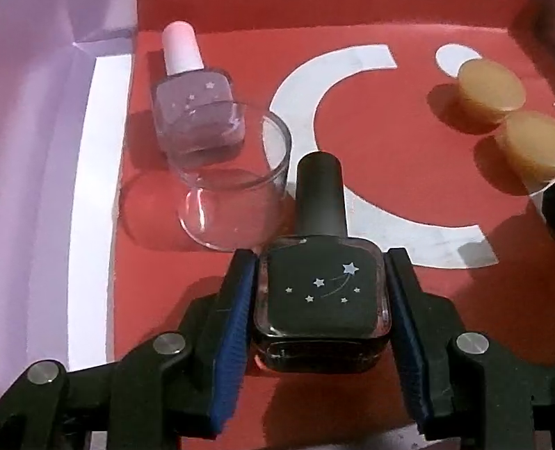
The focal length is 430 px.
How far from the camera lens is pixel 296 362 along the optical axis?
4.33 inches

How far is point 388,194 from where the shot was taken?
16.5cm

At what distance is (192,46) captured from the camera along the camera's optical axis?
183 millimetres

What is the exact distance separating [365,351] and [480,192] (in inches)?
3.99

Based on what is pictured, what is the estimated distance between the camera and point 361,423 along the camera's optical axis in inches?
4.52

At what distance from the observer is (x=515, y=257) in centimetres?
15.1

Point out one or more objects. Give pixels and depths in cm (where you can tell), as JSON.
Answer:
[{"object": "dark polish bottle", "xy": [322, 300], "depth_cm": 10.6}, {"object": "glass cup", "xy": [235, 189]}]

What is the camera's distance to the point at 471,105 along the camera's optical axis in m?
0.183

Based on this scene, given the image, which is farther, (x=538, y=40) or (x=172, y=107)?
(x=538, y=40)

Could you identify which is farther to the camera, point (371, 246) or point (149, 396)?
point (371, 246)

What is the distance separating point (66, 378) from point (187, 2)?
19.0 centimetres

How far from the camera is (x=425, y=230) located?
0.157m

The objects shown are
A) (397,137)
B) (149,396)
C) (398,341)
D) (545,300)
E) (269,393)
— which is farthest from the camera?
(397,137)

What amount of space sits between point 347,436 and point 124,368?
0.069m

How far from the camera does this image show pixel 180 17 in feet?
0.663

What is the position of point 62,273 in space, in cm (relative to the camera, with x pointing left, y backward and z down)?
(7.4, -13.6, 1.9)

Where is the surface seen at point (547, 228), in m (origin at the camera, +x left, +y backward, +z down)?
(-0.115, -0.159, 0.005)

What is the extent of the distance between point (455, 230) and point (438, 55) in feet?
0.388
